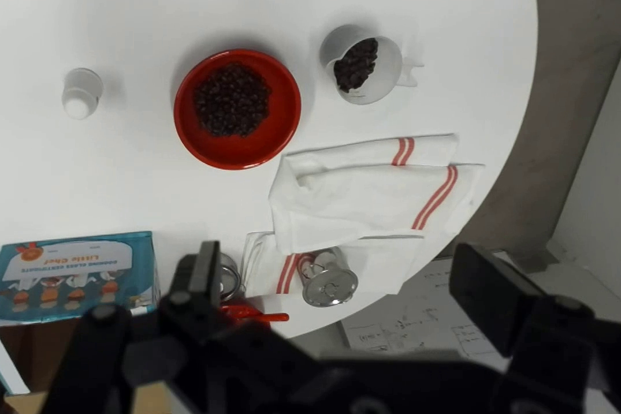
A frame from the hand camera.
When carrying the red bowl at (234, 152) past obstacles, does the arm need more clearance than with the white bottle at (83, 84)?

Yes.

If I pad the canvas so the box at (58, 276) ends up centred, which side needs the extra padding, left or right?

Left.

Which half of the picture would contain the white bottle at (83, 84), right or left, after a flip that keeps the left and right edges where they are?

Left.

